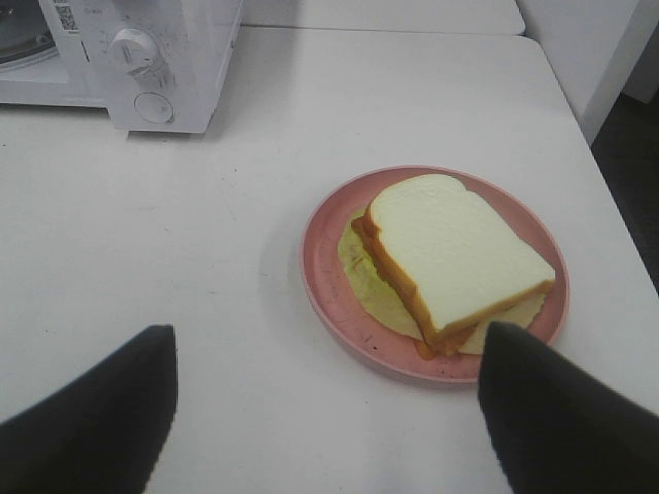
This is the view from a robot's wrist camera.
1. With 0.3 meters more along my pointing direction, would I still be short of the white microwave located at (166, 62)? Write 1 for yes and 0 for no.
1
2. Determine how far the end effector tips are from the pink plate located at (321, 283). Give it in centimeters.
It measures 29.0 centimeters.
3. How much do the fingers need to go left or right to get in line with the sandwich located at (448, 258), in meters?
Best guess: 0.092 meters right.
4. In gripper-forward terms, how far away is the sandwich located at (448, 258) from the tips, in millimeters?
The sandwich located at (448, 258): 241 millimeters.
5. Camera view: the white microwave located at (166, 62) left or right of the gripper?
Left!
